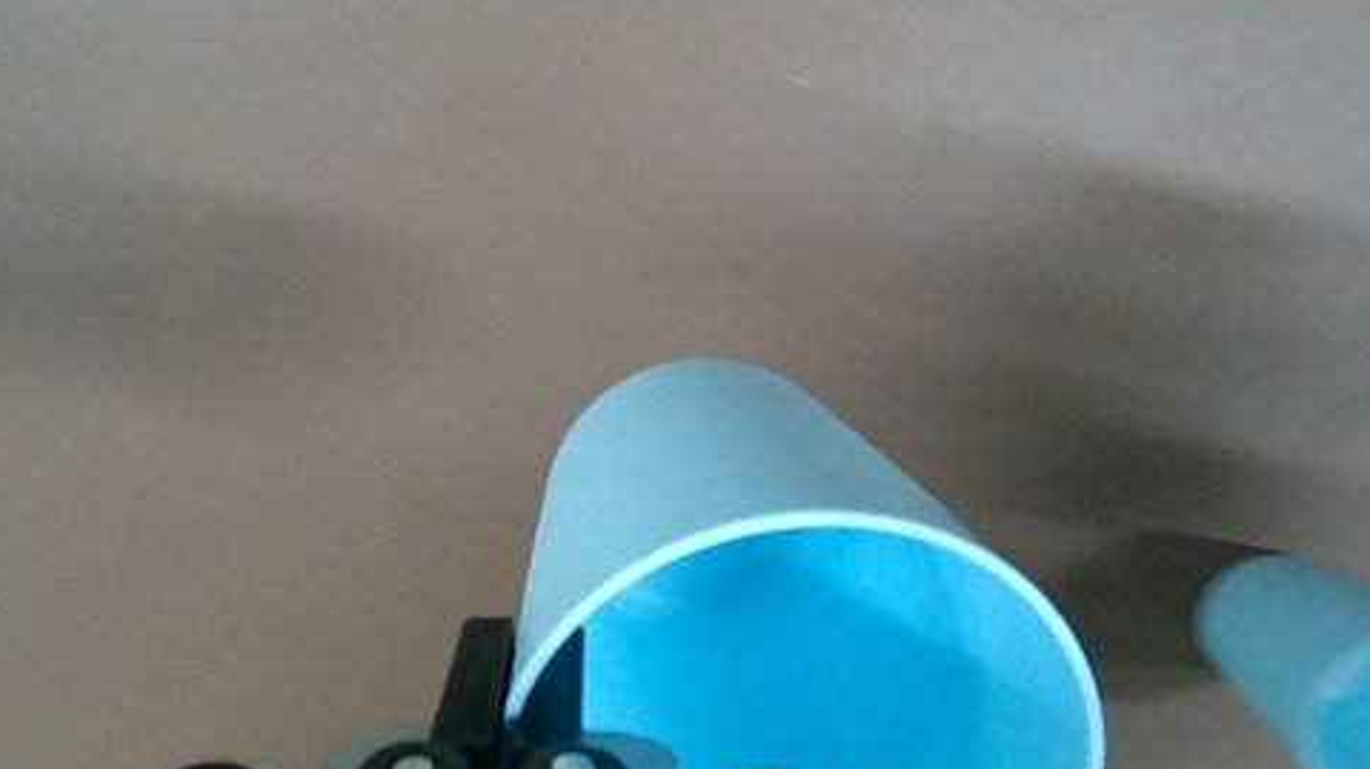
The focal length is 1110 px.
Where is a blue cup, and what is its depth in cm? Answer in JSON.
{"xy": [793, 616], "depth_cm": 20.6}
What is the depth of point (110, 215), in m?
0.406
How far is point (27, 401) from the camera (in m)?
0.420
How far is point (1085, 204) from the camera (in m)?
0.422
